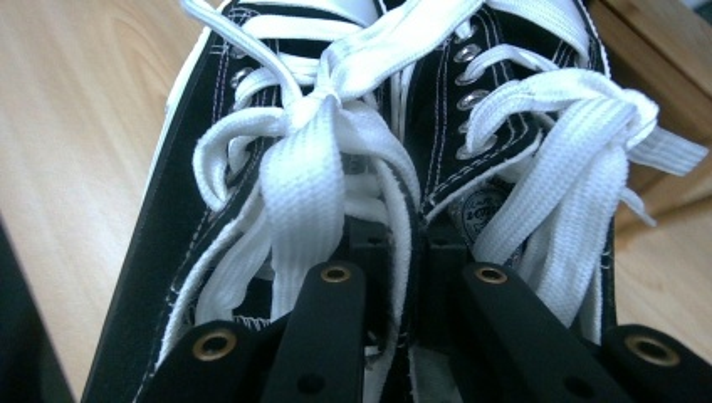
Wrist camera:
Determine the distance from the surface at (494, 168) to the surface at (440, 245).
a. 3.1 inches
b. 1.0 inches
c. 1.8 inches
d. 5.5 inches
b. 1.0 inches
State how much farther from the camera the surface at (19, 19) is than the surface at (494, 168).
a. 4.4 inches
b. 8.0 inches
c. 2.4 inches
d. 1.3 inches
b. 8.0 inches
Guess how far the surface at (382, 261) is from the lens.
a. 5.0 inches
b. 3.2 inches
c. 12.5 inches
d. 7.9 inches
b. 3.2 inches
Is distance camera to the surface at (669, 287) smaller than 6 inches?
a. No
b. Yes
a. No
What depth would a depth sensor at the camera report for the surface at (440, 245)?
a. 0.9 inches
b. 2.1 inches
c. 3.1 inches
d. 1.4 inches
c. 3.1 inches
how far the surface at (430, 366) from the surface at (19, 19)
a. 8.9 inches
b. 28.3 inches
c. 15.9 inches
c. 15.9 inches
